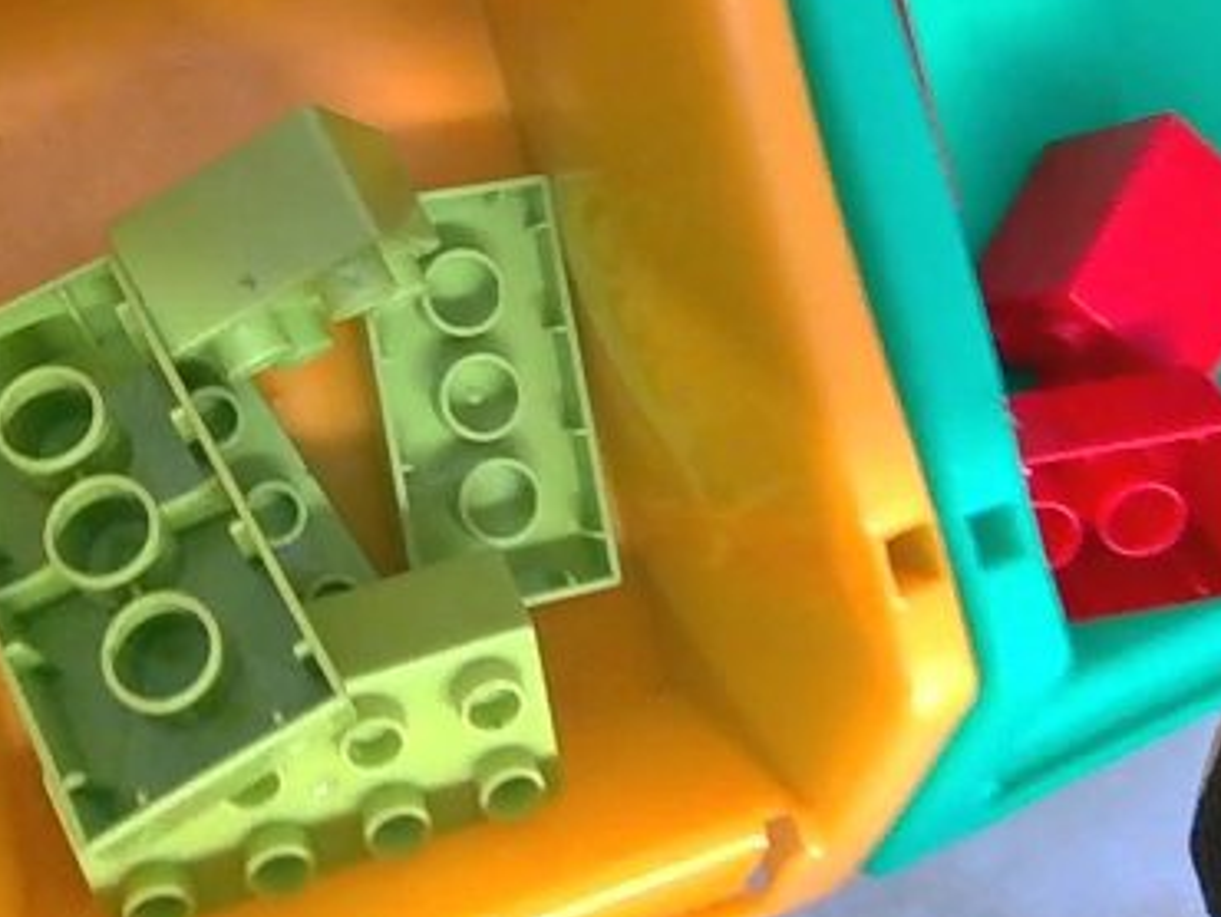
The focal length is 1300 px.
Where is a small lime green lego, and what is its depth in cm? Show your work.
Pixel: (483, 387)
Endpoints: (385, 415), (584, 379)
Size in pixels = √((584 − 385)² + (415 − 379)²) = 202 px
Physical size ≈ 3.1 cm
Distance = focal length × physical size / size in pixels = 1300 × 3.1 / 202 = 20.0 cm
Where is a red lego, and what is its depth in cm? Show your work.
Pixel: (1136, 460)
Endpoints: (1126, 377), (1164, 605)
Size in pixels = √((1164 − 1126)² + (605 − 377)²) = 231 px
Physical size ≈ 3.6 cm
Distance = focal length × physical size / size in pixels = 1300 × 3.6 / 231 = 20.3 cm
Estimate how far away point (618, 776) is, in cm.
18.8
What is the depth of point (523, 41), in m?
0.20
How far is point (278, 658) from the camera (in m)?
0.15
